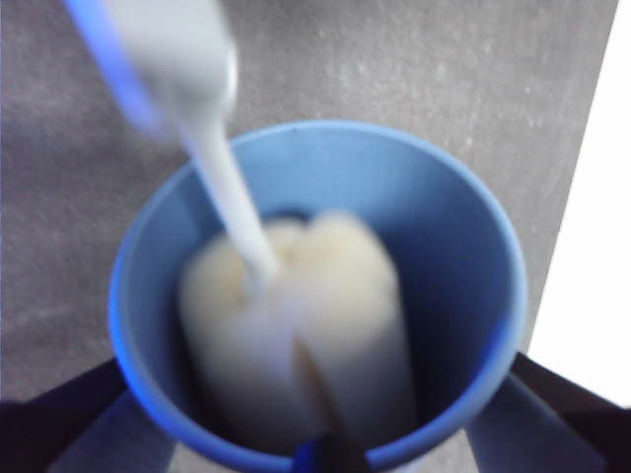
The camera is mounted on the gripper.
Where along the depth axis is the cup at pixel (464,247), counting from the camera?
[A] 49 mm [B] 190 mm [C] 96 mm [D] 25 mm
C
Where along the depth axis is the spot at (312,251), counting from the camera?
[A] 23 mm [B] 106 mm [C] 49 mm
B
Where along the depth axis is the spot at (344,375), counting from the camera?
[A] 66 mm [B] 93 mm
B
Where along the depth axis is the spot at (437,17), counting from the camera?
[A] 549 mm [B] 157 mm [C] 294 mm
C
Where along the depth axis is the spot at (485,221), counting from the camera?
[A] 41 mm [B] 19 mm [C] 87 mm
C
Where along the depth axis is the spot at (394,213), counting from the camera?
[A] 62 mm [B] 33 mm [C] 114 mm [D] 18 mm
C
